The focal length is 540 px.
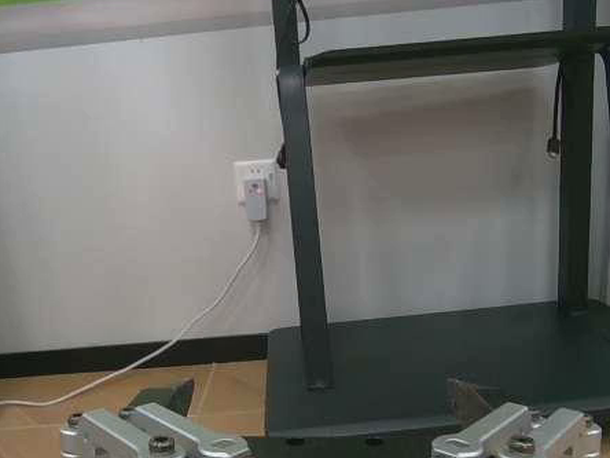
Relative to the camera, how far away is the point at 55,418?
0.97 m

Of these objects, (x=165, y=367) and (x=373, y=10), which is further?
(x=165, y=367)

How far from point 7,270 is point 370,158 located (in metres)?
0.82

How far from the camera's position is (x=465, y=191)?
1.14m

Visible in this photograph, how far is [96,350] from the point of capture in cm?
117.7

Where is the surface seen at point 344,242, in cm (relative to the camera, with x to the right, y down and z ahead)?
(8.3, 3.1, 115.0)

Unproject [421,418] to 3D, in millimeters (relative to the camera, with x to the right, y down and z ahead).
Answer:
(161, 264, 732)

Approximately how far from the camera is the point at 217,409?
3.206 ft

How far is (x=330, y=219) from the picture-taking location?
113.9 centimetres

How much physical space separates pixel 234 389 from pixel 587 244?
742 millimetres

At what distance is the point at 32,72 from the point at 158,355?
0.64m

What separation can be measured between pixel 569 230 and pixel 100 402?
97.1 centimetres

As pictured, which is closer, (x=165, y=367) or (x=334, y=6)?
(x=334, y=6)

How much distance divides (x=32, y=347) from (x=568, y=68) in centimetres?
123.8

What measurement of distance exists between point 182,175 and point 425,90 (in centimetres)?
52.4

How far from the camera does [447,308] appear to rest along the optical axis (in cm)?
117.5

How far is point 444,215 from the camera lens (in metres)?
1.14

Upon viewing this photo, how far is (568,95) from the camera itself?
1002 mm

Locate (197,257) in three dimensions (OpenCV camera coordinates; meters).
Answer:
(-0.232, 0.064, 1.153)

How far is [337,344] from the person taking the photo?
39.85 inches
